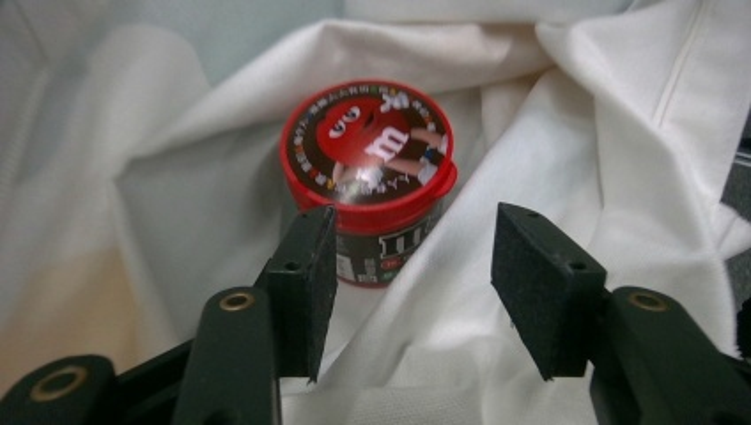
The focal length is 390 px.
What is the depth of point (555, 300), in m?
0.073
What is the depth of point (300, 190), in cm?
13.1
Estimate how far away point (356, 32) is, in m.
0.190
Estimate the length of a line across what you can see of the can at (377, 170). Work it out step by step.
Real span ~ 7.1 cm
Edge pixels: (330, 89), (419, 242)
Span in the image = sqrt((419 - 330)**2 + (242 - 89)**2) = 177 px
